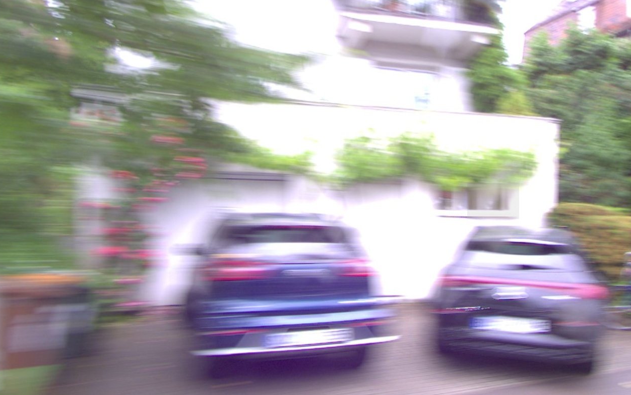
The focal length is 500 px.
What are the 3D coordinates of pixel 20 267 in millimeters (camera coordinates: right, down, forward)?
(-3008, 691, 5226)

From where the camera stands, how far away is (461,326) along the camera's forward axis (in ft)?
15.1

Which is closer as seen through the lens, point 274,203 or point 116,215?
point 116,215

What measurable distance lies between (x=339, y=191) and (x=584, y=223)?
4221mm

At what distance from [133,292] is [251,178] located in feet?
8.83

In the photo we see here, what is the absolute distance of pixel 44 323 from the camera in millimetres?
4079

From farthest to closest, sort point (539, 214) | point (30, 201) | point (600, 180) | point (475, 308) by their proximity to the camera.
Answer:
point (600, 180) → point (539, 214) → point (30, 201) → point (475, 308)

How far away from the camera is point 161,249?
28.3 feet

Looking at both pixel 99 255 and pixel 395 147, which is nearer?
pixel 99 255

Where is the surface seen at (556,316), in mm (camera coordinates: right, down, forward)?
(2218, 1046, 4369)

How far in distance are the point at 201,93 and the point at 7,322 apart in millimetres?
2176

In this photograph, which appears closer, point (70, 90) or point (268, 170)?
point (70, 90)

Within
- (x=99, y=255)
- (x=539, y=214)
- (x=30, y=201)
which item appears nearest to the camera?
(x=30, y=201)

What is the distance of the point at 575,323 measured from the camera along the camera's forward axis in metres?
4.27

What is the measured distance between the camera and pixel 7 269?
523cm

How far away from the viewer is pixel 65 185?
27.1 ft

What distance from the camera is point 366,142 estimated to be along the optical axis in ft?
29.0

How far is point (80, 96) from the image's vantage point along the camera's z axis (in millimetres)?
3145

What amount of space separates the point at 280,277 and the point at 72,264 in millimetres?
4054

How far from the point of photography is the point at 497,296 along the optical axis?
4.59m

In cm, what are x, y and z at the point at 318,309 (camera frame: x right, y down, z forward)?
(2, 92, 420)

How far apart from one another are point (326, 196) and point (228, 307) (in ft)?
16.2

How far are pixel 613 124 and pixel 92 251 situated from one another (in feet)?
41.8
